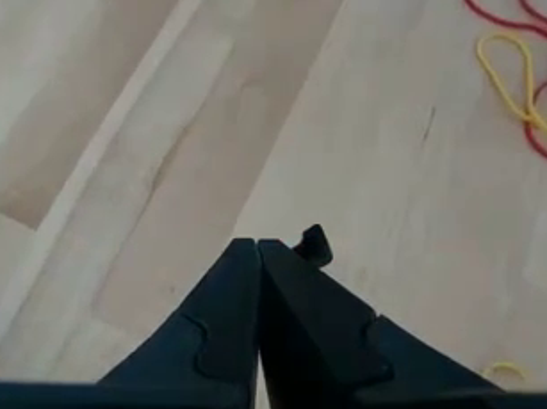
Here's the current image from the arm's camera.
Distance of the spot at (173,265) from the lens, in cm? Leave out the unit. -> 29
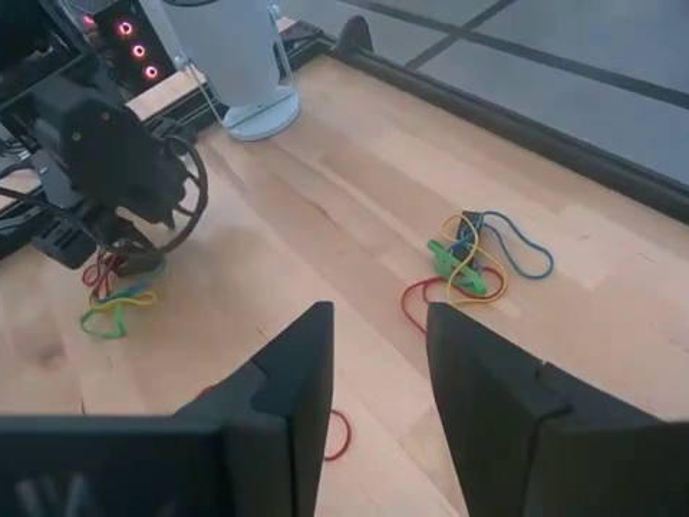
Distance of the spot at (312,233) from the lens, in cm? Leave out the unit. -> 47
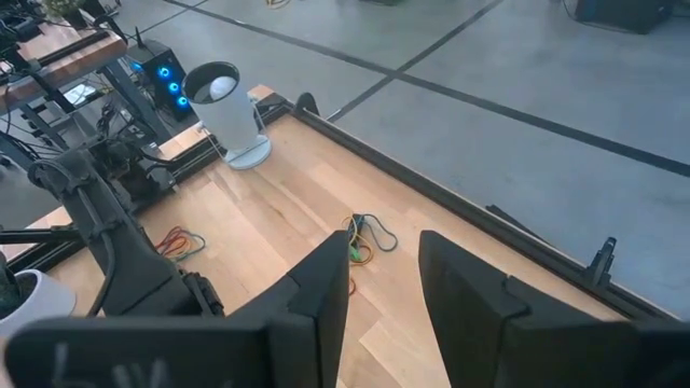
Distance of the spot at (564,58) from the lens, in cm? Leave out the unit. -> 222
